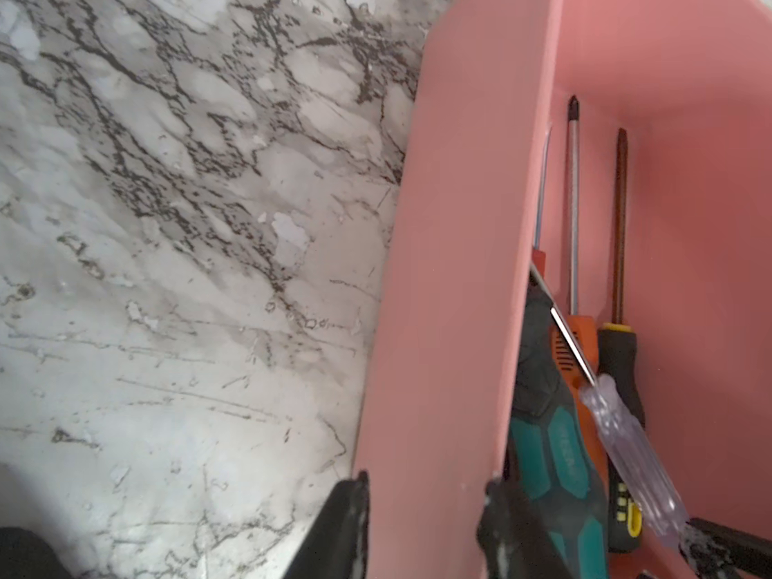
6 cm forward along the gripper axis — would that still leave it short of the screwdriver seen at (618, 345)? Yes.
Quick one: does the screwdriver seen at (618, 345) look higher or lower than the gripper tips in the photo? Higher.
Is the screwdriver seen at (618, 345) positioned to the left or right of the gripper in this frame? Right.
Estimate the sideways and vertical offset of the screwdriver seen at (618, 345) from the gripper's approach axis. 9.0 cm right / 5.0 cm down.
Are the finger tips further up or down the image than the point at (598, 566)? Up.
